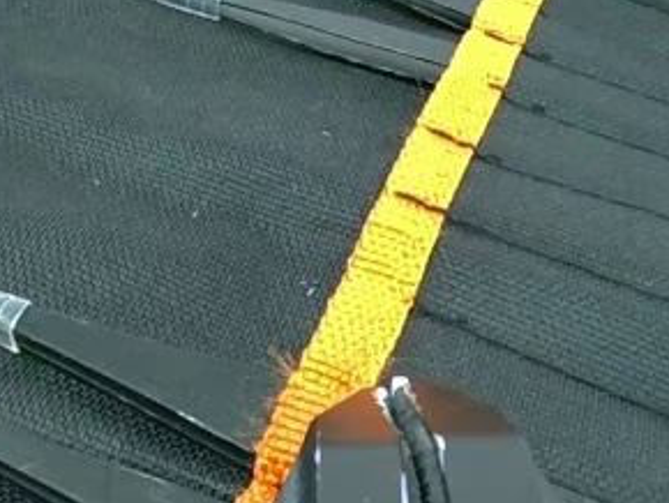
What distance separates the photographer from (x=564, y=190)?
14.0 cm

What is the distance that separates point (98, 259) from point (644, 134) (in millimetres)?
92

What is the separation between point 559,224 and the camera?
134mm

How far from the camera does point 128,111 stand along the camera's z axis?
0.470 ft

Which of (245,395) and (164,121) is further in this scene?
(164,121)

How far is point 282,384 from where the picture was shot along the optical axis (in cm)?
11.3

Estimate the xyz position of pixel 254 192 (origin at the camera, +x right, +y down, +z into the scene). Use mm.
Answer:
(-12, -8, 134)

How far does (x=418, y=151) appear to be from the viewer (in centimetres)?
14.3

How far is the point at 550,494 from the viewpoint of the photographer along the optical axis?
0.233ft

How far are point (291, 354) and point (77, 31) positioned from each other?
0.074 metres

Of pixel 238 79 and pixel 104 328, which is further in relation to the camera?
pixel 238 79

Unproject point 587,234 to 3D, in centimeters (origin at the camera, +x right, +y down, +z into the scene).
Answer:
(3.6, -0.2, 13.4)

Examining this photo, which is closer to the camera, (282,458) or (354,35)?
(282,458)

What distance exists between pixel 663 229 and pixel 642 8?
0.200ft

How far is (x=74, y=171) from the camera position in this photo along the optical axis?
133 millimetres

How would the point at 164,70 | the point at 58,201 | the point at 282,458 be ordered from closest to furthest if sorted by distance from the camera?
the point at 282,458 < the point at 58,201 < the point at 164,70

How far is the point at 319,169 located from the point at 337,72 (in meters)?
0.027

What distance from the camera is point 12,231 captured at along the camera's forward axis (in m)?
0.123

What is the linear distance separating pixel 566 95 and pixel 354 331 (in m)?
0.066

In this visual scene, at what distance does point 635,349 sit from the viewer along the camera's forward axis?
0.120 meters

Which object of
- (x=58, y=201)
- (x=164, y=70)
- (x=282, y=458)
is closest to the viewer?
(x=282, y=458)

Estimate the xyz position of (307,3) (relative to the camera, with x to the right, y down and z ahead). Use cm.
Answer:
(-0.5, -4.5, 17.2)

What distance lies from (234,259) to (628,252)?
57mm
